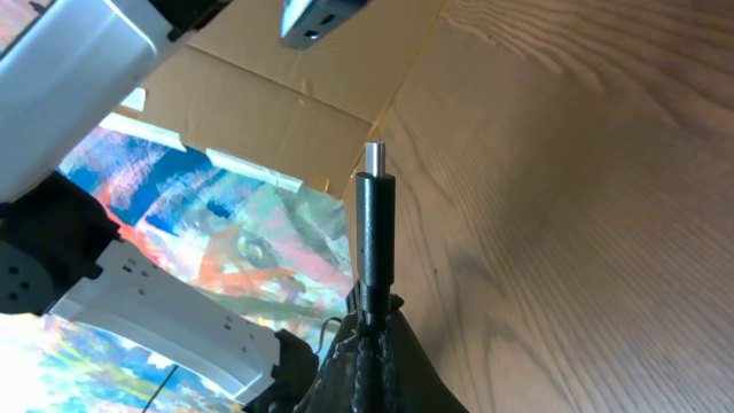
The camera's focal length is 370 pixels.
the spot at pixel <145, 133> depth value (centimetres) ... 81
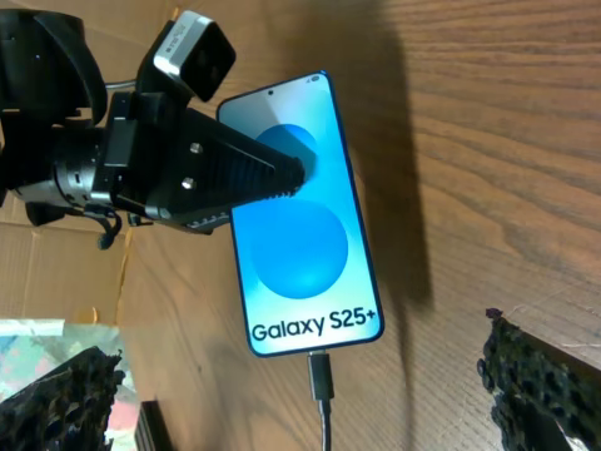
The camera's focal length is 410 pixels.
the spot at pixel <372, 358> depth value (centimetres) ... 25
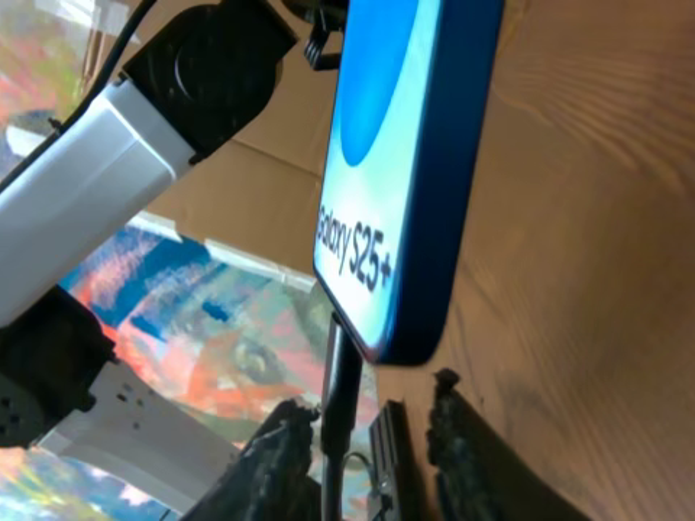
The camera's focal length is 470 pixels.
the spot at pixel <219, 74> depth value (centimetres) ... 24
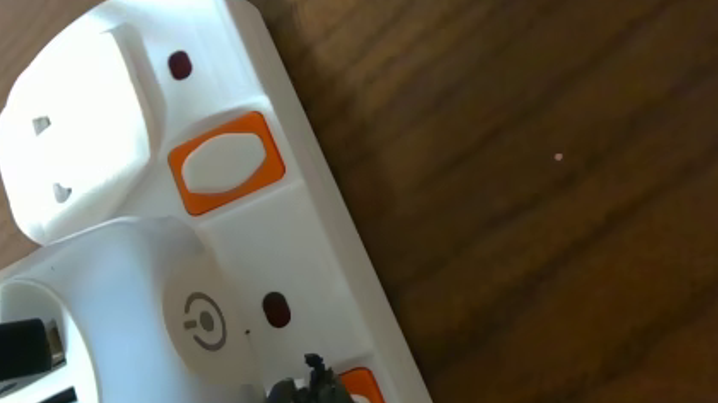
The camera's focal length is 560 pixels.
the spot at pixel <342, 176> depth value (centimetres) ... 13
